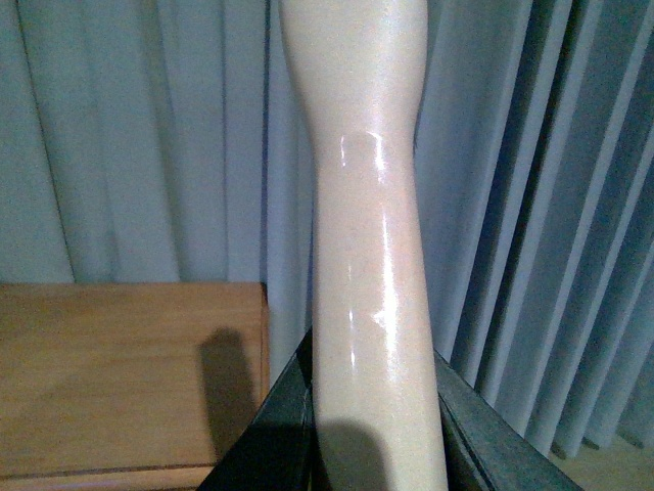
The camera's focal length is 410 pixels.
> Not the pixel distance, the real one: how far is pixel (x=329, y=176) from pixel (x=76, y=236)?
approximately 79.4 centimetres
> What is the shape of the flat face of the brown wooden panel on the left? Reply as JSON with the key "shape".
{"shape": "rectangular"}
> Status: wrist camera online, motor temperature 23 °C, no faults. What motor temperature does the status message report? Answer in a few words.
23 °C
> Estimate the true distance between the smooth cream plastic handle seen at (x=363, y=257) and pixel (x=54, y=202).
approximately 77.5 centimetres
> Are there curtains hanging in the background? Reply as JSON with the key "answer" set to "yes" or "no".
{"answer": "yes"}
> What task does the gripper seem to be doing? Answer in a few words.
holding a glossy cream object
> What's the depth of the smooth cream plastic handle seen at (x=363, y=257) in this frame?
approximately 7.8 centimetres
